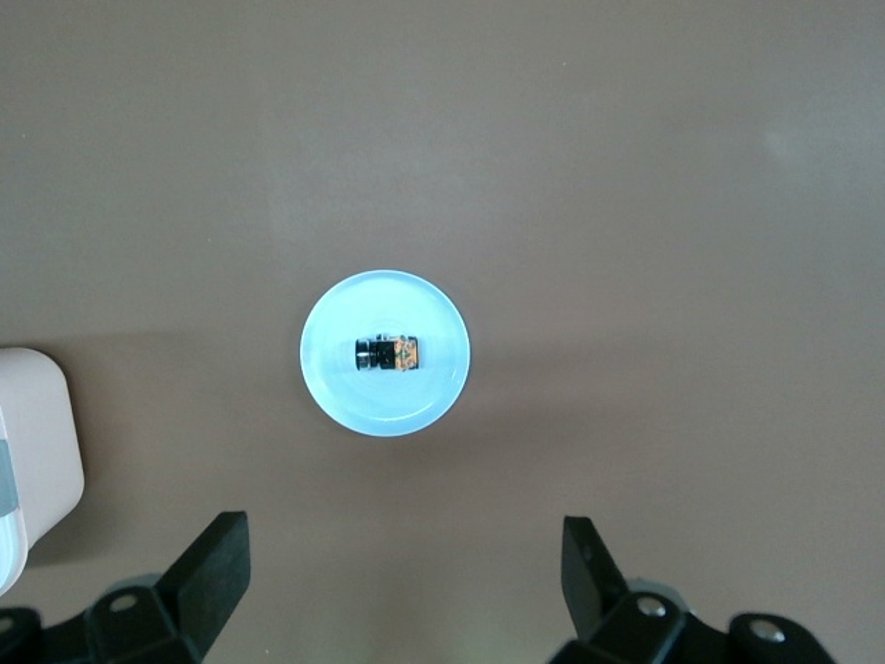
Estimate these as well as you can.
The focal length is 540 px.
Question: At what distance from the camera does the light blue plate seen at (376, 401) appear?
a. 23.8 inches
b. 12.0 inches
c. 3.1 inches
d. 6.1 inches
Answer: a

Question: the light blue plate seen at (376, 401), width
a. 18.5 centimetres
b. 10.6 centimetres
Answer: a

